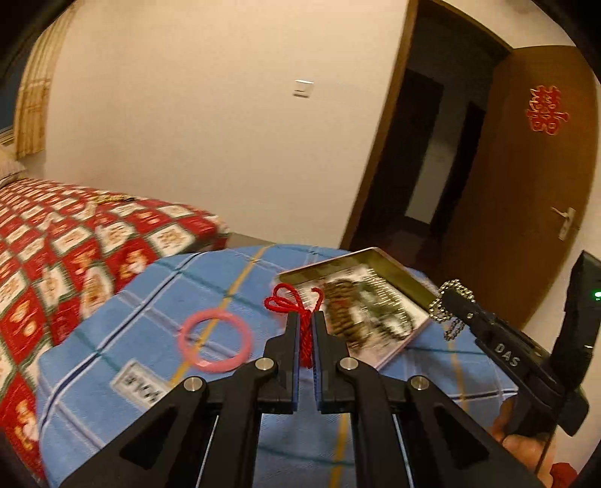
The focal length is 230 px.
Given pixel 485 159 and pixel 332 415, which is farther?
pixel 485 159

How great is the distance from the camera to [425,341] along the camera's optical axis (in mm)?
277

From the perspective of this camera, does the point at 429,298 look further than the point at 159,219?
No

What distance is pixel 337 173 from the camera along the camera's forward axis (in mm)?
1217

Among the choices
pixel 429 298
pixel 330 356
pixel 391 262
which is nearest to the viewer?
pixel 330 356

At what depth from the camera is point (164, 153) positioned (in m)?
1.170

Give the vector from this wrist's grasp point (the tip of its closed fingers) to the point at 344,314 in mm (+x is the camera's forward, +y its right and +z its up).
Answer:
(120, 46, -27)

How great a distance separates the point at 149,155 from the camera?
46.07 inches

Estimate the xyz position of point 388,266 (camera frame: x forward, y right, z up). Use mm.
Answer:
(359, 138, -13)

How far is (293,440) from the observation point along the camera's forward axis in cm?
15.0

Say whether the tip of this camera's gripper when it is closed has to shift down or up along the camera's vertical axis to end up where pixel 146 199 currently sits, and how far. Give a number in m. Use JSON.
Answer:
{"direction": "up", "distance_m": 0.199}

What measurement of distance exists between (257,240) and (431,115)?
8.594ft

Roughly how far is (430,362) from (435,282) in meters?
1.523

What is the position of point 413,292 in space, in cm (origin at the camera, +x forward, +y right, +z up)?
(32.8, 17.1, -5.3)

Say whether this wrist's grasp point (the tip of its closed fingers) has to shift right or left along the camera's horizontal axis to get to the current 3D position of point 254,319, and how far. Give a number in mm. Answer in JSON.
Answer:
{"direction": "left", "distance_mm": 56}

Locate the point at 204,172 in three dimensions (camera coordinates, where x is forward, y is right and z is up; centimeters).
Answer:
(124.3, -59.5, 52.2)

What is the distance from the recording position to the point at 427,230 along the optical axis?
2971 mm

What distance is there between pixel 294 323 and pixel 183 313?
0.588ft

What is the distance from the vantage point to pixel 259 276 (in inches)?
12.43

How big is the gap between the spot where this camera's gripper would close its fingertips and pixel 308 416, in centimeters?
11.4

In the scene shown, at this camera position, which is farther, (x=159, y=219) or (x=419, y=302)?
(x=159, y=219)

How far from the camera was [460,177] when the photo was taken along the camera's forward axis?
247.7 centimetres

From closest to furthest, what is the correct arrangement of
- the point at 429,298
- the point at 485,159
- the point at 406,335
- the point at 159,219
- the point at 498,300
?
the point at 406,335, the point at 429,298, the point at 159,219, the point at 498,300, the point at 485,159

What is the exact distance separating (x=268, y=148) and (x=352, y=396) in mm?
1295

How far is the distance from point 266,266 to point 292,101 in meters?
1.090

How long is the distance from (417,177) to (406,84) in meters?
1.242

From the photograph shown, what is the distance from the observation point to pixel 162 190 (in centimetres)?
130.2
